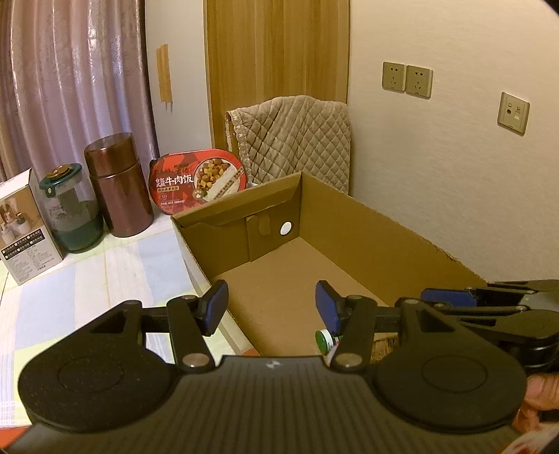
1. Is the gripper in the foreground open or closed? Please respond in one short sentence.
The gripper is open.
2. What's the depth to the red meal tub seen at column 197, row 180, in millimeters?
505
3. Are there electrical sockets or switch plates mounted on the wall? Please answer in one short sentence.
Yes, there are plates mounted on the wall.
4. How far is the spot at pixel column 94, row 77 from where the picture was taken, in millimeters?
839
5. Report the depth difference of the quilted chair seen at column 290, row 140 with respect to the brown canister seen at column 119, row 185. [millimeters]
247
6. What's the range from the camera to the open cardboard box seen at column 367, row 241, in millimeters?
332
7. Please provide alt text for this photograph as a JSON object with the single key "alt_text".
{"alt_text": "A black gripper in front of an open cardboard box on a white surface, with canisters and a red package behind it."}
